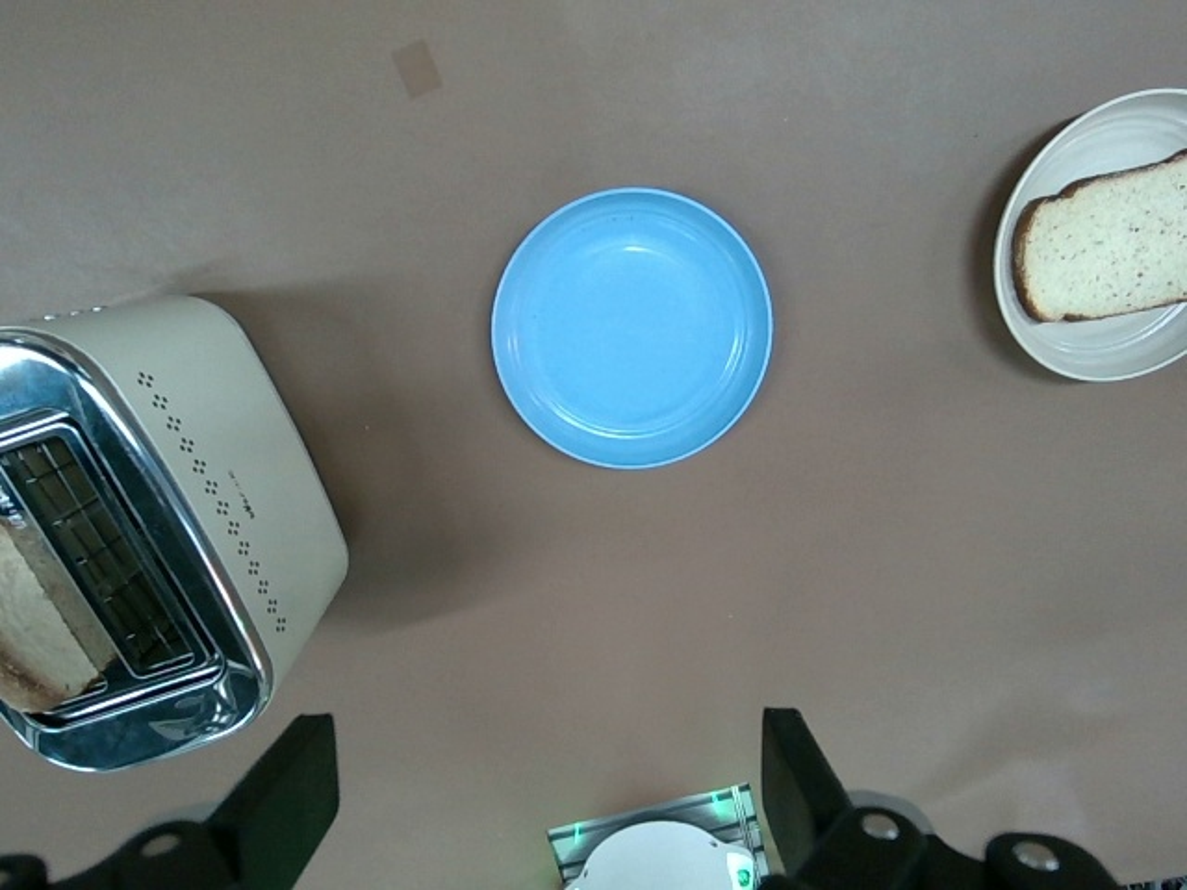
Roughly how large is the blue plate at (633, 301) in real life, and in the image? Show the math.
Actual span ≈ 19.8 cm
Edge pixels: (570, 452), (695, 202)
Span in pixels = √((695 - 570)² + (452 - 202)²) = 280 px
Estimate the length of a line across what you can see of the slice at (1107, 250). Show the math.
Actual span ≈ 10.1 cm
Edge pixels: (1092, 178), (1121, 314)
Span in pixels = √((1121 - 1092)² + (314 - 178)²) = 139 px
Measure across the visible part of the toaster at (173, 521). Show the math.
Actual span ≈ 28.0 cm
Edge pixels: (173, 297), (173, 753)
Span in pixels = 753 - 297 = 456 px
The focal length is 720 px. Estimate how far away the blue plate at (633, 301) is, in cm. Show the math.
Depth = focal length · actual span / span in pixels = 720 · 19.8 / 280 = 50.9 cm
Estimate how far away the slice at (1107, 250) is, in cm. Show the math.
Depth = focal length · actual span / span in pixels = 720 · 10.1 / 139 = 52.3 cm
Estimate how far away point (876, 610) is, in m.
0.616
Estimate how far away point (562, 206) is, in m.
0.499
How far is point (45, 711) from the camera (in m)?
0.361
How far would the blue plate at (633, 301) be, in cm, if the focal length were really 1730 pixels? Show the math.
Depth = focal length · actual span / span in pixels = 1730 · 19.8 / 280 = 122.3 cm
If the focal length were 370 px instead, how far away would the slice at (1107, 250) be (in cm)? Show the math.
Depth = focal length · actual span / span in pixels = 370 · 10.1 / 139 = 26.9 cm
